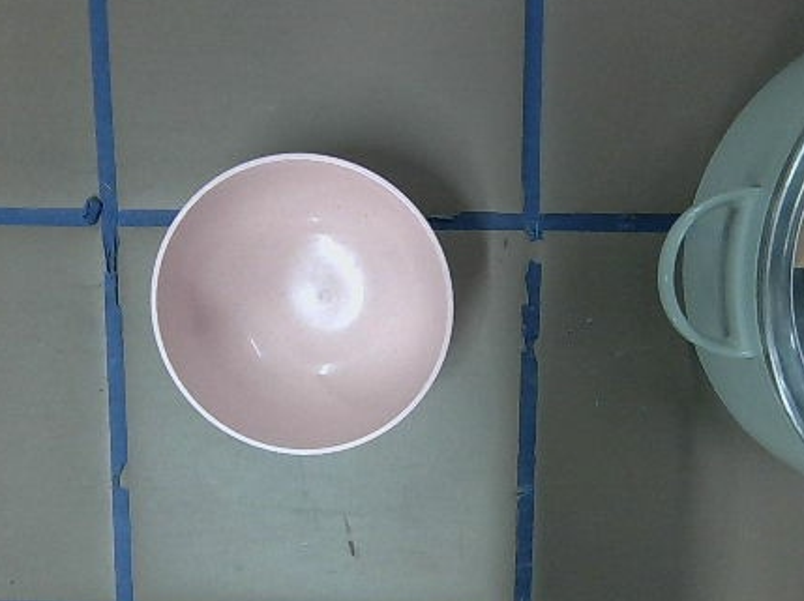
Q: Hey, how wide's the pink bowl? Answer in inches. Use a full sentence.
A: Width-wise, the pink bowl comes in at 5.8 inches.
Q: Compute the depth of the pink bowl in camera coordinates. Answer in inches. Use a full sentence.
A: From where the picture was taken, the pink bowl is about 19.1 inches away.
